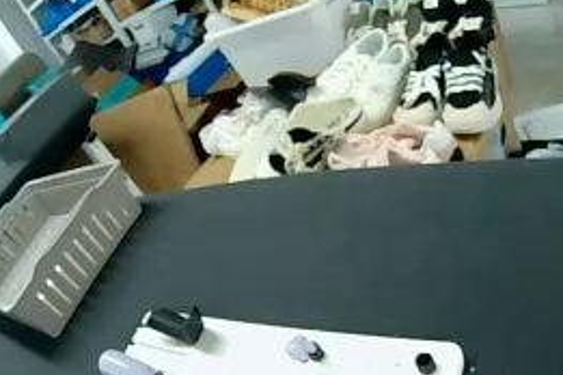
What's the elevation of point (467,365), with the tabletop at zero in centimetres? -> Its height is 0.0 cm.
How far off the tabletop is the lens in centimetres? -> It's 26.4 cm up.
